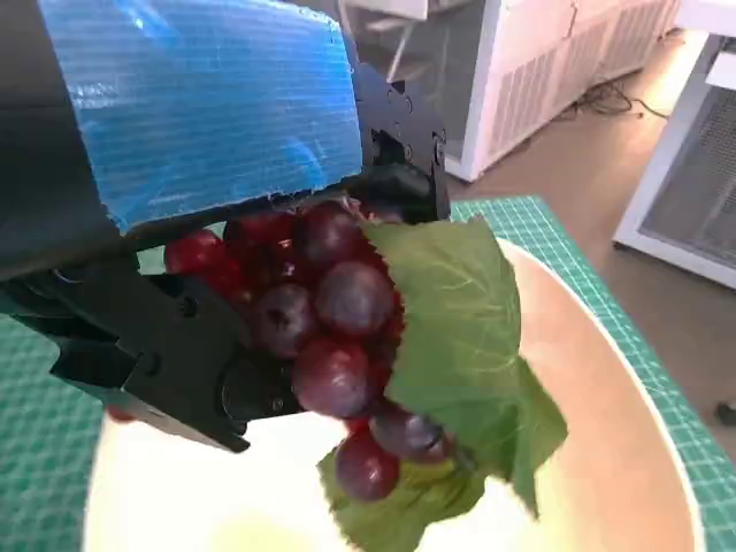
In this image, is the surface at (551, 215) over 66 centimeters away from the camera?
No
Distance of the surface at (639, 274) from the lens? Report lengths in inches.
I'd estimate 64.0 inches.
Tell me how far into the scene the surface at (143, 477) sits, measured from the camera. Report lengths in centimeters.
About 19.2 centimeters from the camera.
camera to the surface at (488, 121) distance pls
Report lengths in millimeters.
Roughly 1792 millimeters.
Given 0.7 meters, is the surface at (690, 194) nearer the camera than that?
No
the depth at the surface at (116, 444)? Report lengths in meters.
Its depth is about 0.185 meters.
